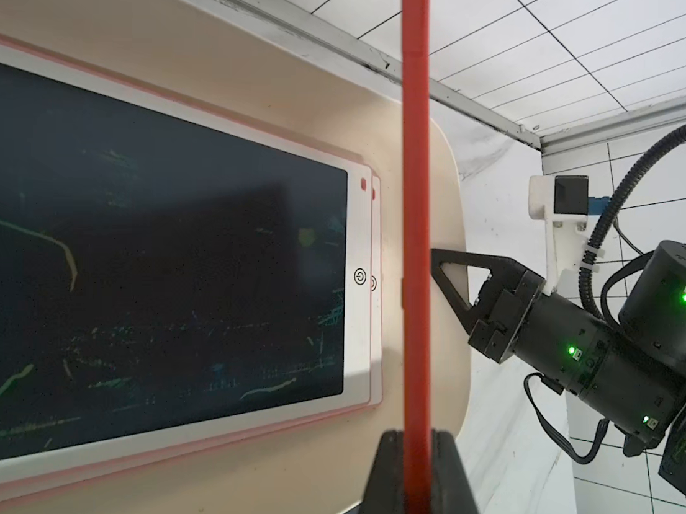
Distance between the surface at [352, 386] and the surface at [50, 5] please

0.282 meters

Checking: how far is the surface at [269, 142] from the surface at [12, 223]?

0.146 meters

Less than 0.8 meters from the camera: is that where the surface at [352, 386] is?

Yes

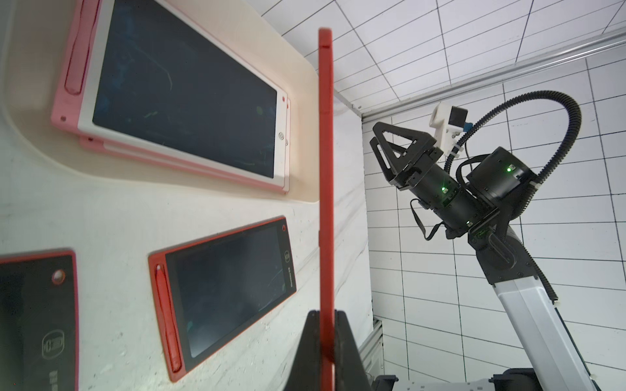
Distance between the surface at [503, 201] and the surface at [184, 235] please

0.427 meters

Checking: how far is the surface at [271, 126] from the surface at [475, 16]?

0.473 meters

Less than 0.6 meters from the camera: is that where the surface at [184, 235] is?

Yes

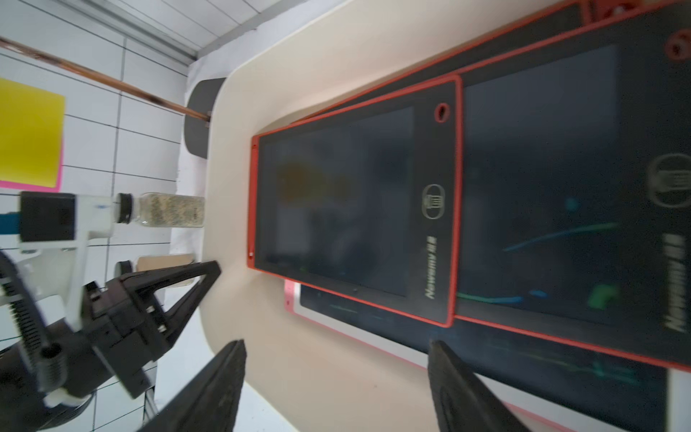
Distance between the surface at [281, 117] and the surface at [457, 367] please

0.266 meters

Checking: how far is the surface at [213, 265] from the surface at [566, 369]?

0.284 meters

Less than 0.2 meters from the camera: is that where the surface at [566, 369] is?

Yes

